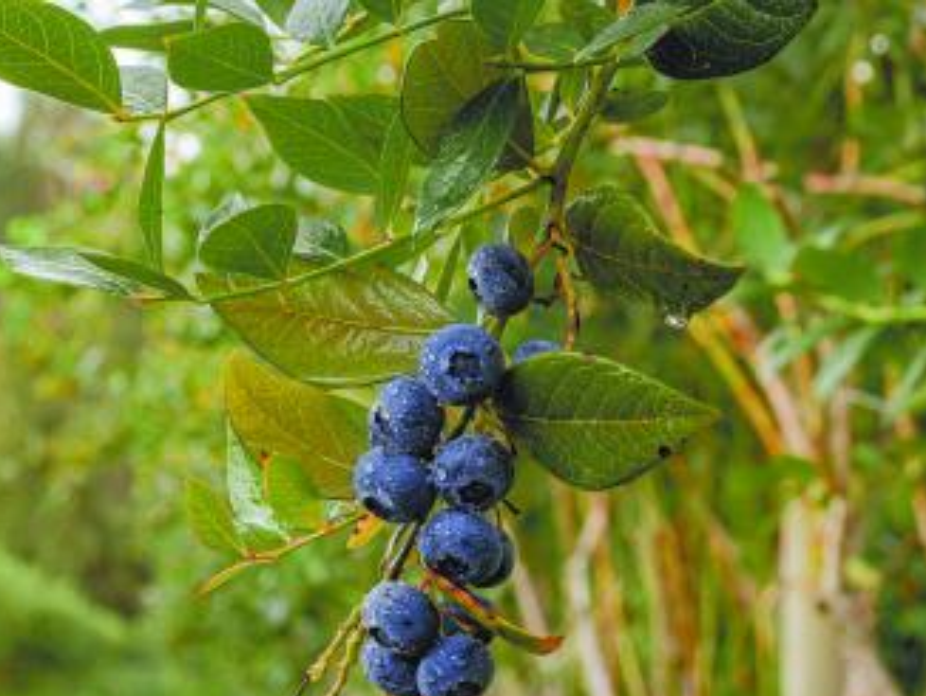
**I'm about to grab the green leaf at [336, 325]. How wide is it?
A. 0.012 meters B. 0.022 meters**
B. 0.022 meters

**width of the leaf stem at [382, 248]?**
0.002 meters

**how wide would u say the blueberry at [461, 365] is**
0.015 meters

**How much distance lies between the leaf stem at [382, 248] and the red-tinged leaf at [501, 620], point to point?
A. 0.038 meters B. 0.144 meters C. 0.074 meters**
C. 0.074 meters

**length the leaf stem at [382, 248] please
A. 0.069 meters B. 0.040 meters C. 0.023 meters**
A. 0.069 meters

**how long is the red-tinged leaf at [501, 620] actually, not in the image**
0.026 meters

